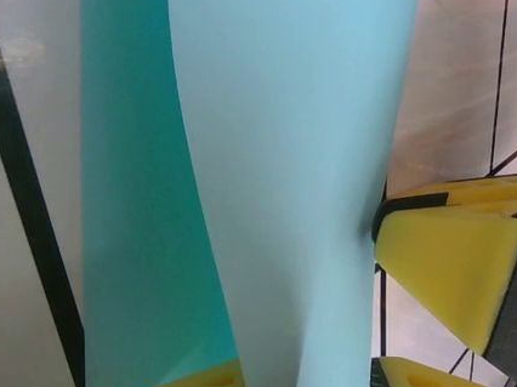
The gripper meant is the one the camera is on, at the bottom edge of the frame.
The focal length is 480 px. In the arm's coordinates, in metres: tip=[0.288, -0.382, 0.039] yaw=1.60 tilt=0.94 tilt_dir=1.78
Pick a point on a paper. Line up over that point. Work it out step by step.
Paper: pixel (294, 127)
Going straight down, the gripper lands at: (223, 329)
Offset right in the picture ≈ 0.008 m
Offset up in the picture ≈ 0.047 m
Picture right, in the arm's axes = (cos(yaw), sin(yaw)) = (cos(1.60), sin(1.60)) = (-0.029, 1.000)
Picture up, in the arm's axes = (-sin(yaw), cos(yaw)) = (-1.000, -0.029)
Move = offset right × picture right + offset up × picture up = 0.008 × (-0.029, 1.000) + 0.047 × (-1.000, -0.029) = (-0.047, 0.007) m
Goal = tip + move = (0.288, -0.382) + (-0.047, 0.007) = (0.241, -0.375) m
Length of the move = √((-0.047)² + 0.007²) = 0.048 m
Lined up before the move (within 0.02 m)? 0.048 ≥ 0.02, so no
